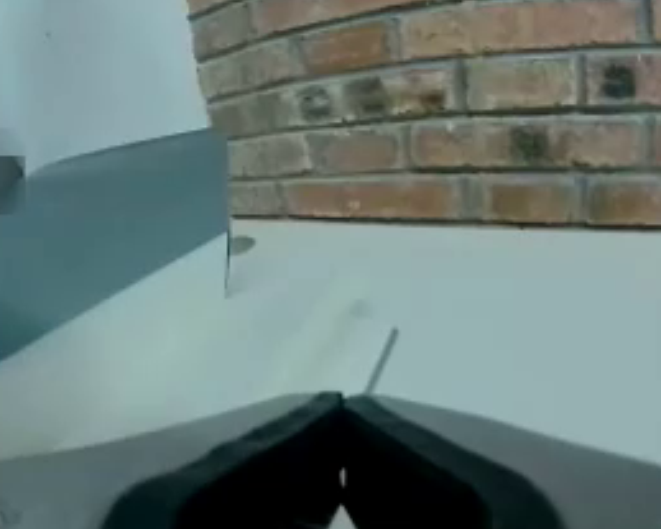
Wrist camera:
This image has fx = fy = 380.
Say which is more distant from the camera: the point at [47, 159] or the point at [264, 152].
For the point at [47, 159] versus the point at [264, 152], the deeper object is the point at [264, 152].
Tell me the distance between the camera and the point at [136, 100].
The depth of the point at [136, 100] is 445 mm.
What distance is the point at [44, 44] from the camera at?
The point at [44, 44] lies at roughly 335 mm from the camera.
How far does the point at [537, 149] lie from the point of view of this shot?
The point at [537, 149] appears at a camera distance of 353 mm.
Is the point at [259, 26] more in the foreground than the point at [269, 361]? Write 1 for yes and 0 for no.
0
